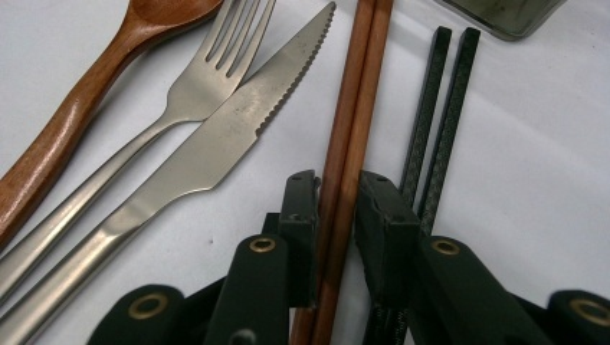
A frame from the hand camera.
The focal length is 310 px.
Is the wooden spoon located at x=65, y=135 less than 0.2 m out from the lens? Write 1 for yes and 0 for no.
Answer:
1
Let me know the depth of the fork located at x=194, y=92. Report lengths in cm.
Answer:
Approximately 12.3 cm.
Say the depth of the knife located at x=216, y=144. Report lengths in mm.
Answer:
Maybe 116 mm.
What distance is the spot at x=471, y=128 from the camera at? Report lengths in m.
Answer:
I'd say 0.121 m.
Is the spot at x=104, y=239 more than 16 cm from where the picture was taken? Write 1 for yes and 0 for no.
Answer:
0
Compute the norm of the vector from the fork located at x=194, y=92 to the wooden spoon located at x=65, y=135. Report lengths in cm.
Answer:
Somewhere around 4.8 cm.
